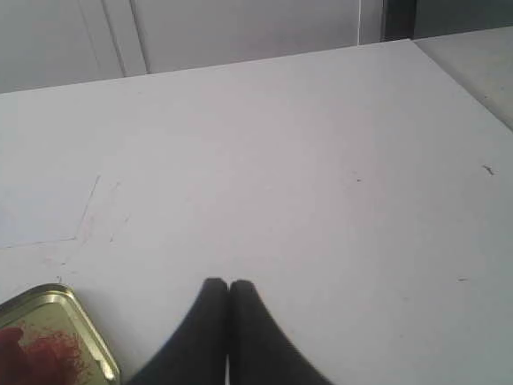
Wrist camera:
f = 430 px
How much lateral travel brings the tool tip in line with the stamp @ [3, 373]? Left 0.134 metres.
Up or down in the image to point at the lid @ [88, 332]? Down.
Which side would I find the lid @ [88, 332] on relative to my fingers, left or right? Left.
How far does the stamp @ [3, 373] lie from the point of view of this shot? About 0.264 metres.
Along the tool's pointing axis, how far past the tip is the lid @ [88, 332]? About 0.158 metres.
Gripper vs the stamp @ [3, 373] in the camera picture: move up or move down to point straight at it? Down.
